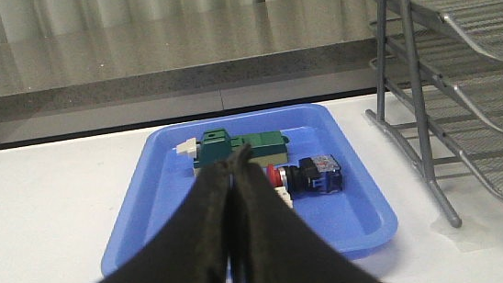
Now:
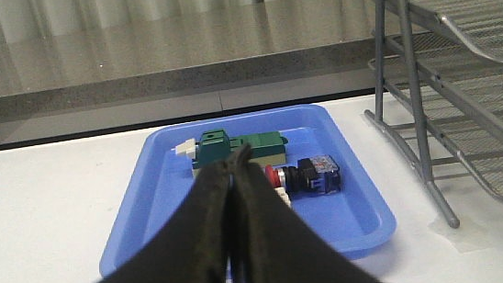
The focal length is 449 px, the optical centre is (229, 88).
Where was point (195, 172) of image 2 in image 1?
[196, 171]
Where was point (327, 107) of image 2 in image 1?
[328, 107]
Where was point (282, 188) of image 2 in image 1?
[283, 188]
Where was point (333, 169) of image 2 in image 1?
[335, 168]
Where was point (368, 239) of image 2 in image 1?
[370, 239]
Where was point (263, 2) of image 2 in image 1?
[264, 1]
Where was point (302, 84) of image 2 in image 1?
[303, 83]
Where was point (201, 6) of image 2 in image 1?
[202, 6]
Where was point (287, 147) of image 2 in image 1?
[289, 146]
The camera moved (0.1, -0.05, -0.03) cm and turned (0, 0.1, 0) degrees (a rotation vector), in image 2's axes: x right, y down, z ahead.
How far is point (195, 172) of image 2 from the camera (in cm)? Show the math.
Match in image 1: (196, 171)
Lens distortion: small
With the camera's turn undone = (196, 171) rotated by (0, -0.1, 0) degrees = (195, 171)
Shift in y = 171 - 172 = -1 px, too small to triangulate
Depth: about 55.7 cm
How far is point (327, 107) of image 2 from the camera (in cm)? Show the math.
Match in image 1: (328, 107)
Lens distortion: small
With the camera's turn undone = (328, 107) rotated by (0, -0.1, 0) degrees = (327, 107)
Shift in x = 327 - 327 = 0 px, too small to triangulate
Depth: about 71.7 cm
